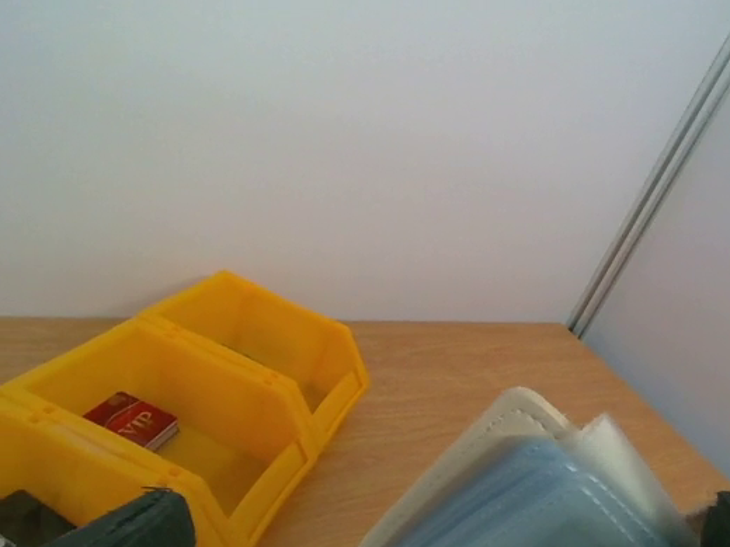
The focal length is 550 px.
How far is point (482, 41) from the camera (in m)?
0.562
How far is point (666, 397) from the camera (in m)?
0.824
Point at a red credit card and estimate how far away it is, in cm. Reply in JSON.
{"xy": [146, 425], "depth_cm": 42.3}
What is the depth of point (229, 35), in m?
0.449
